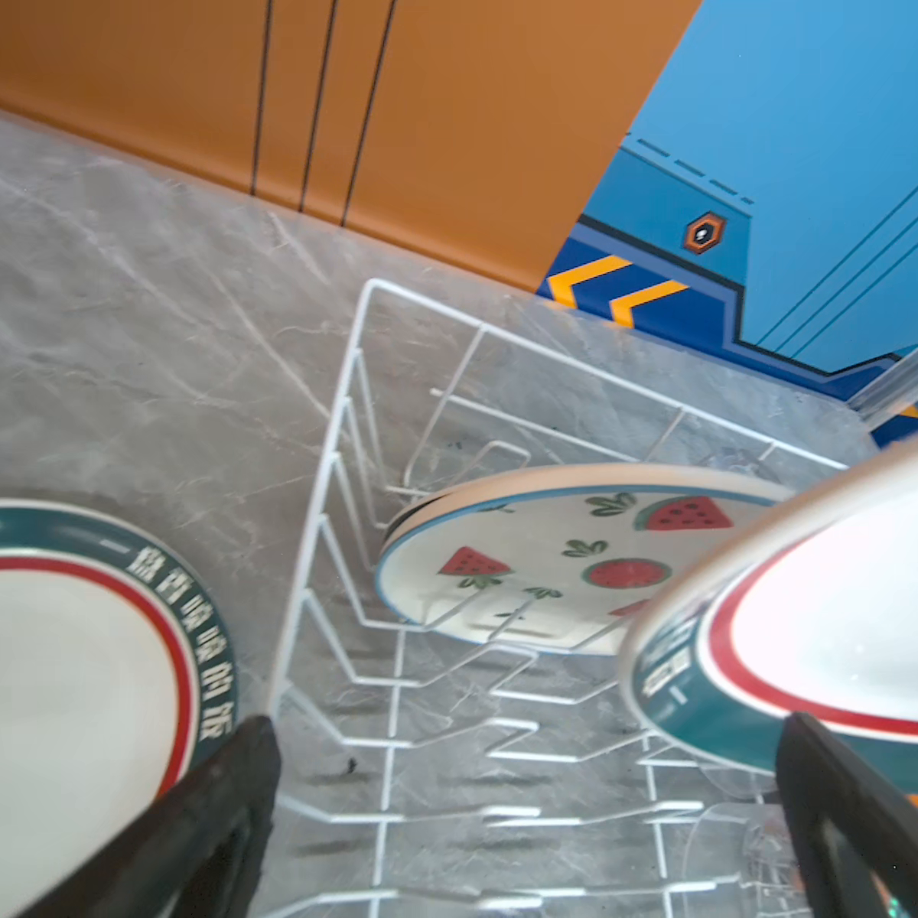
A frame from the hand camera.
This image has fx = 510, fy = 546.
I need to center on the dish rack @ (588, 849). Shift left or right? Reply in plain English.
Right, that's it.
Would you say the plate @ (27, 658) is less than 53 cm from the gripper's fingertips? Yes or no?
Yes
Would the gripper still be short of the dish rack after advancing 7 cm in the direction it points? Yes or no?
Yes
